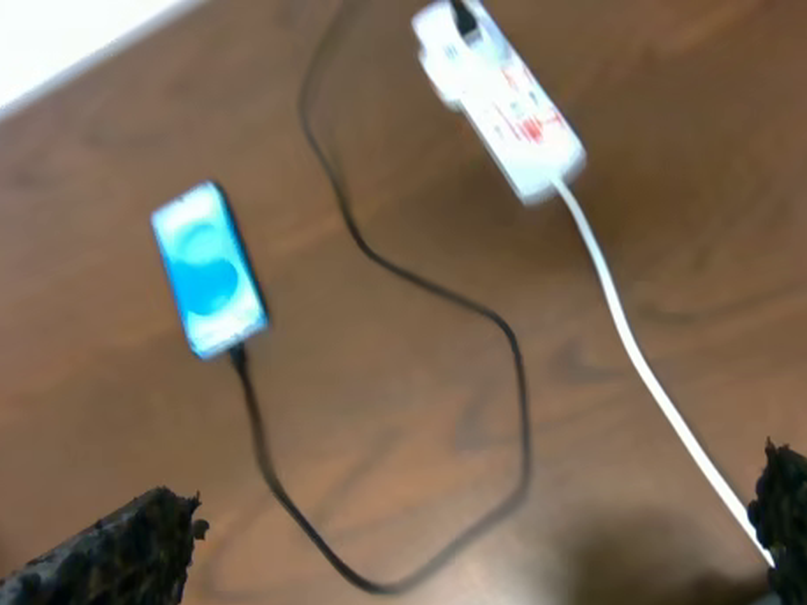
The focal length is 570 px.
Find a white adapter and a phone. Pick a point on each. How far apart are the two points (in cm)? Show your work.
White adapter: pixel (484, 81), depth ≈ 48.5 cm
Phone: pixel (211, 275), depth ≈ 51.3 cm
Offset in the image plane ≈ 29.3 cm
Depth offset = 51.3 − 48.5 = 2.8 cm
Total distance = √(offset in the image plane² + depth offset²) = √(29.3² + 2.8²) = 29.4 cm
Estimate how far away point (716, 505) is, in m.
0.39
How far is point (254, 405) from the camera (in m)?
0.48
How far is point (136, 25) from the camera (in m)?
0.62
